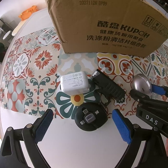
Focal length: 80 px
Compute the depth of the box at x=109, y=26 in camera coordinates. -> ~9.5 cm
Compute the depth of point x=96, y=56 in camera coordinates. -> ~17.8 cm
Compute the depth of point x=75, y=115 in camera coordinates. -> ~12.8 cm
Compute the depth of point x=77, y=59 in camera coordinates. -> ~17.8 cm
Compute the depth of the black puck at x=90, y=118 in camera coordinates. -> ~12.2 cm
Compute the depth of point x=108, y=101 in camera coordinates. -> ~14.3 cm
